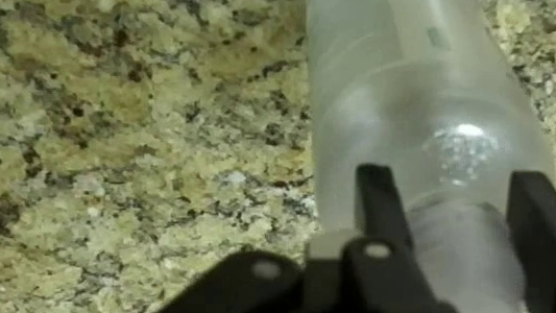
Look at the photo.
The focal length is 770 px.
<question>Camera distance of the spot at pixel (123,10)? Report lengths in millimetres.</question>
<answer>About 288 mm.</answer>
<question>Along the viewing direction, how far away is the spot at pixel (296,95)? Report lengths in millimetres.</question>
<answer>About 310 mm.</answer>
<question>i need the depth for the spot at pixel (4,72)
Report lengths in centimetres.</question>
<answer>About 30.2 cm.</answer>
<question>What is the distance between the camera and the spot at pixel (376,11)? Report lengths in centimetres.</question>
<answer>About 21.3 cm.</answer>
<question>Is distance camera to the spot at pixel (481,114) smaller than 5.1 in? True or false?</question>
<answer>False.</answer>
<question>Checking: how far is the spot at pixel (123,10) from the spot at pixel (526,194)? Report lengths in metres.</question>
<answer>About 0.183 m.</answer>
